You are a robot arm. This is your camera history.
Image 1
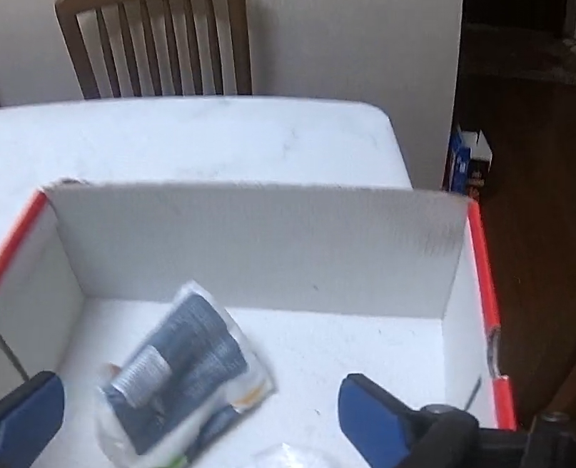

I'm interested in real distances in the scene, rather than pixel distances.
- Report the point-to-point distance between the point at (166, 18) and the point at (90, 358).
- 104.2 cm
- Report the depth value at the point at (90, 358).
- 35.7 cm
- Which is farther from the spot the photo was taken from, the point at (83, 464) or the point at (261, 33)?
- the point at (261, 33)
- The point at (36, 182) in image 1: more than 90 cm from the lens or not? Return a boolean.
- false
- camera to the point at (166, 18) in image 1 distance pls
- 118.6 cm
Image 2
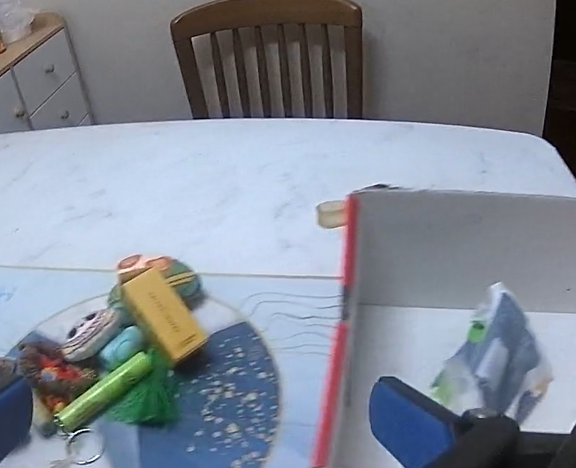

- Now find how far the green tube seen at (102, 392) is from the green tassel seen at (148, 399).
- 3.5 cm
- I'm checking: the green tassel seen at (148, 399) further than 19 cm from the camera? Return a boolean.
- true
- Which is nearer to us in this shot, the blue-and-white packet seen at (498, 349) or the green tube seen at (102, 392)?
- the blue-and-white packet
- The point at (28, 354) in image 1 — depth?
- 30.9 cm
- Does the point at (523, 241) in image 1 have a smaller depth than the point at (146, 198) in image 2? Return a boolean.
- false
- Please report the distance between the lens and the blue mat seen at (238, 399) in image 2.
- 37.2 cm
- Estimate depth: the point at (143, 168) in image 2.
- 64.2 cm
